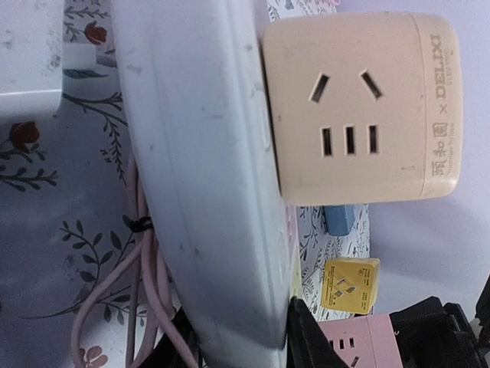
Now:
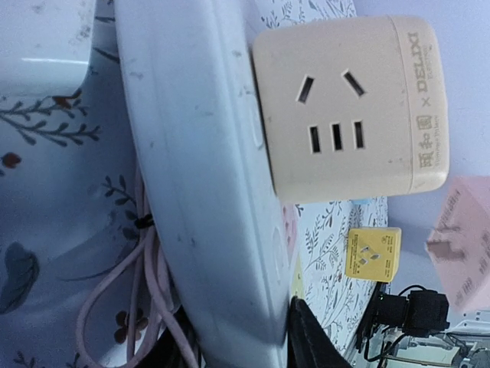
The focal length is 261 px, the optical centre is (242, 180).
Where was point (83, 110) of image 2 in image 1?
[41, 155]
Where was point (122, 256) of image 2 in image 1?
[80, 297]
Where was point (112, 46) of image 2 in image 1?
[72, 86]
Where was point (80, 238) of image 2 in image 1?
[38, 280]
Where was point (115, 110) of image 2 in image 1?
[73, 154]
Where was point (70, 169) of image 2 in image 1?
[28, 214]
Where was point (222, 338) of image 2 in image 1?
moved
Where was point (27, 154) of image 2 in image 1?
out of view
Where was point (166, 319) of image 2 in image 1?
on the gripper
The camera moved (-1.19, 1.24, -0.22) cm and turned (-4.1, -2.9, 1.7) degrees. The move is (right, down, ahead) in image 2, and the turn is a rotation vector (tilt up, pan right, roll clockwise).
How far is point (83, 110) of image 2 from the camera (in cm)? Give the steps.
Match in image 1: (41, 155)
Lens distortion: too large to triangulate
Depth ≈ 7.9 cm
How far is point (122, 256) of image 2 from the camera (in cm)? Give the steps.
Match in image 1: (80, 297)
Lens distortion: too large to triangulate
Depth ≈ 9.0 cm
